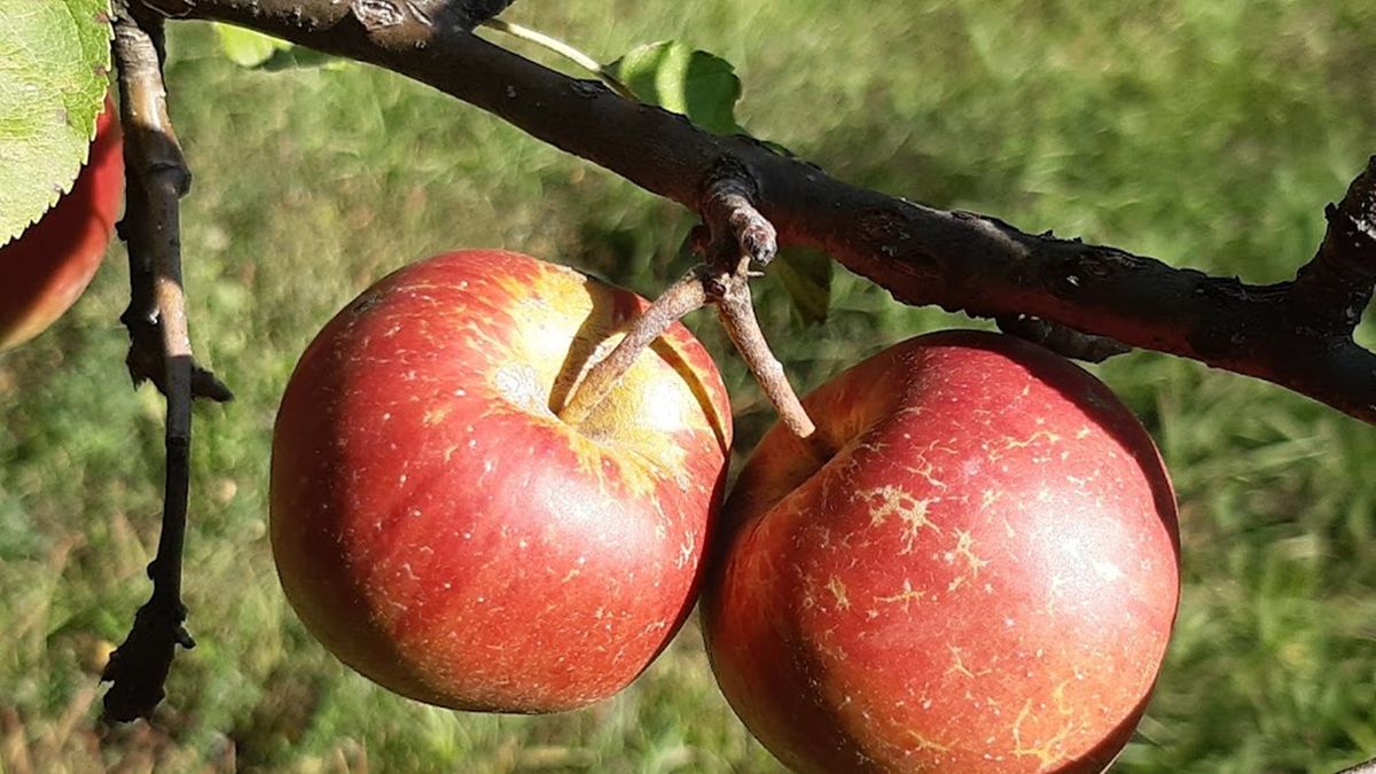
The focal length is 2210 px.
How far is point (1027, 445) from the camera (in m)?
0.329
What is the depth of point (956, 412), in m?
0.331
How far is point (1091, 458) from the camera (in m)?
0.330
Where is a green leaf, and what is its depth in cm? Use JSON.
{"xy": [682, 83], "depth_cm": 42.3}
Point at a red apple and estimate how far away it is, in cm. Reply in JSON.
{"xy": [947, 570], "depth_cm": 32.0}
